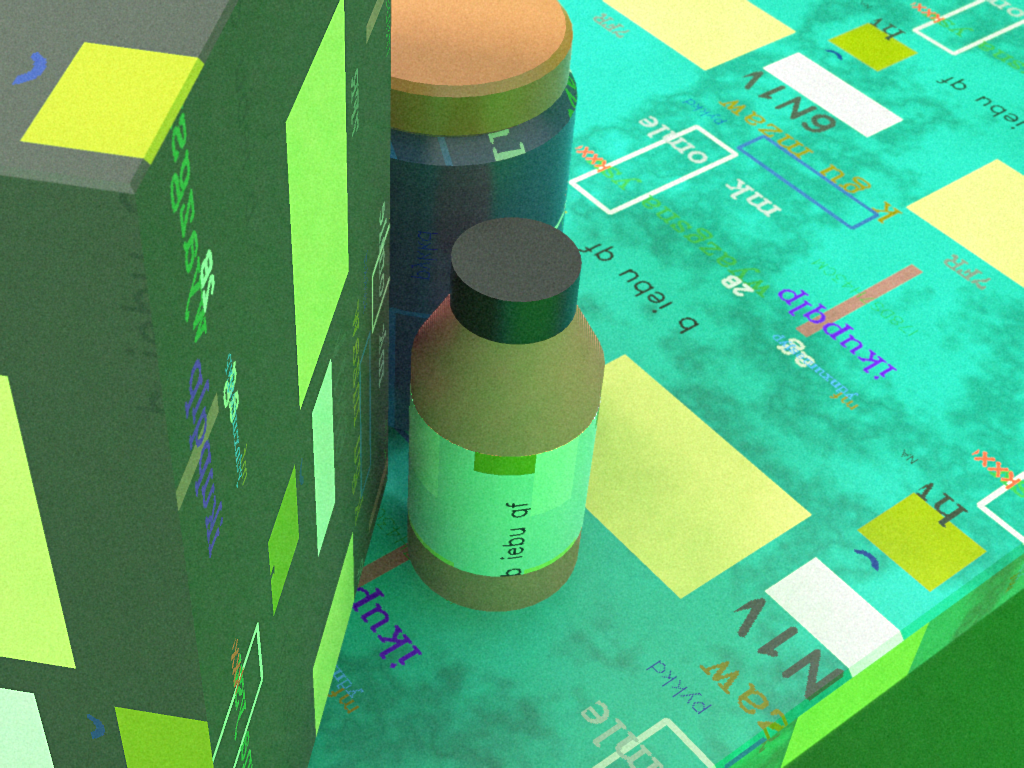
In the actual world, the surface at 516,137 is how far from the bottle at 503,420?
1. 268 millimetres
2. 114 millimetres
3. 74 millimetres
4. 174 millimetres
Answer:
3
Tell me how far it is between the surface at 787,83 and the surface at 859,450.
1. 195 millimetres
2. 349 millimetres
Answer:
1
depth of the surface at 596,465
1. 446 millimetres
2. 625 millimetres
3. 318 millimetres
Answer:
1
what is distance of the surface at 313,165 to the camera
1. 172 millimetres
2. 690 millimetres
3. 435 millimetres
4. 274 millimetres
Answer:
4
